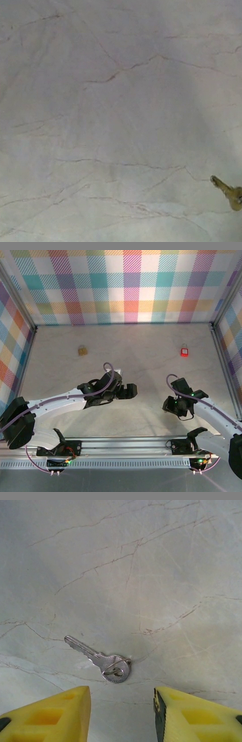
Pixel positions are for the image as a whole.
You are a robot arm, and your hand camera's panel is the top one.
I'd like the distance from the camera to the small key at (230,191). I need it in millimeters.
293 mm
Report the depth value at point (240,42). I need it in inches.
12.5 in
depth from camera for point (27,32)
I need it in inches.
8.1 in
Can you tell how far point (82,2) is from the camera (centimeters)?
22.8 cm
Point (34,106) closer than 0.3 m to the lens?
yes
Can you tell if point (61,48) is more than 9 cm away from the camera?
yes
